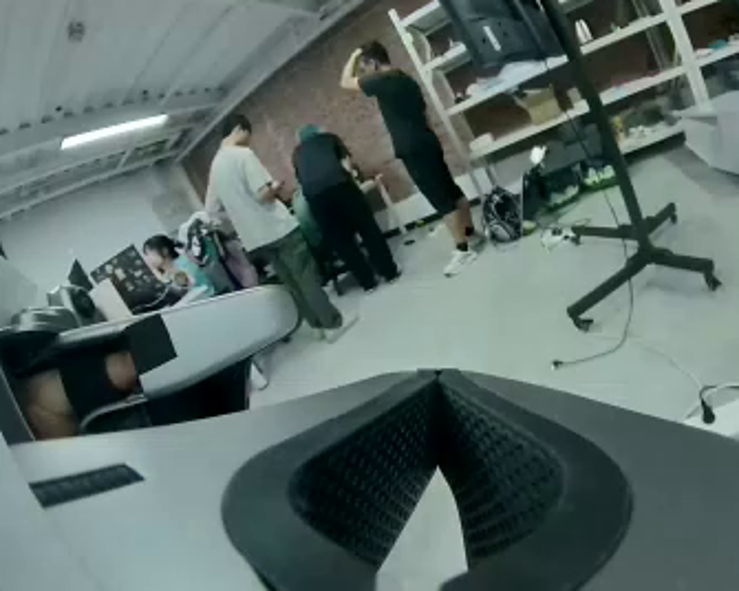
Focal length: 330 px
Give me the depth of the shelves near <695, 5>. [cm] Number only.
100.0
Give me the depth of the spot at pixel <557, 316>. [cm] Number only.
129.4
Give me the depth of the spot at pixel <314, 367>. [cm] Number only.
218.9
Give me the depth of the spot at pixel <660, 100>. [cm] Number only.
180.6
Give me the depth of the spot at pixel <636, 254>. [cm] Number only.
103.8
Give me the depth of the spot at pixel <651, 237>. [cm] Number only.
123.3
